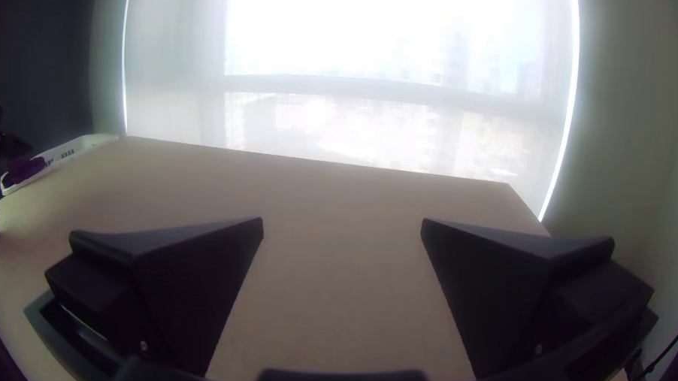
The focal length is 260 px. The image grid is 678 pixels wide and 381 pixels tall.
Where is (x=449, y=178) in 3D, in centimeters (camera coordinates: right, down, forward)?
(23.8, -2.2, 52.5)

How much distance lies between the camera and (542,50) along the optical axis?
0.497 metres

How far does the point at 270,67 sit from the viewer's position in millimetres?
721

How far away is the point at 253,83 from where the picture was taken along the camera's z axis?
0.755 m

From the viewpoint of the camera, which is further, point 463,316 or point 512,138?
point 512,138

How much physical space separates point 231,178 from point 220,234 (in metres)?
0.435

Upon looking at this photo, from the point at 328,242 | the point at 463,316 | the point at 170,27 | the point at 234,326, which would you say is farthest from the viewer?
the point at 170,27

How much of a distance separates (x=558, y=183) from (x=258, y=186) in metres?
0.918

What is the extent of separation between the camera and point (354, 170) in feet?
1.774

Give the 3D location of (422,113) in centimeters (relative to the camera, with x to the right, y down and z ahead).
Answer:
(23.5, -21.5, 68.0)

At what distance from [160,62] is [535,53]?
1377 mm

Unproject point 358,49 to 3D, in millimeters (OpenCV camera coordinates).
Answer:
(55, -392, 642)

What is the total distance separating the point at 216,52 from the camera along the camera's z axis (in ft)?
2.408

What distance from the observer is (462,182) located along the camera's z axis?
509mm

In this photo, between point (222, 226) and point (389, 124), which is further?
point (389, 124)

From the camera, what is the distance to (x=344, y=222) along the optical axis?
0.367 meters

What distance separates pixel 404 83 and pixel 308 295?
2.011ft

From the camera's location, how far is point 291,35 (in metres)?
0.663

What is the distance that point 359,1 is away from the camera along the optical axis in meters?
0.578

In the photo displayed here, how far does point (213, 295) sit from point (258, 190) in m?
0.384

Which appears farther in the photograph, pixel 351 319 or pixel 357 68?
pixel 357 68

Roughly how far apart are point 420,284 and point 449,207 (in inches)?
7.79

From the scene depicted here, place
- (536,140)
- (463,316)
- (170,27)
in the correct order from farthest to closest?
(170,27)
(536,140)
(463,316)
